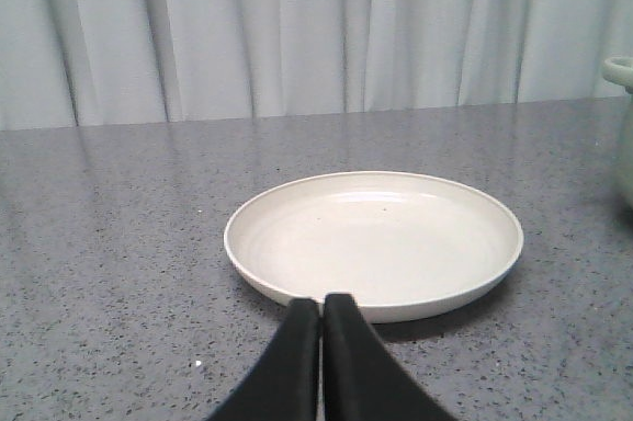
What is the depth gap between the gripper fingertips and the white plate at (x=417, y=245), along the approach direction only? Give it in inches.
9.6 in.

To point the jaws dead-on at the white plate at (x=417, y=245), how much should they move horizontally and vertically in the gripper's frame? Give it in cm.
Right 7.5 cm; down 10.3 cm.

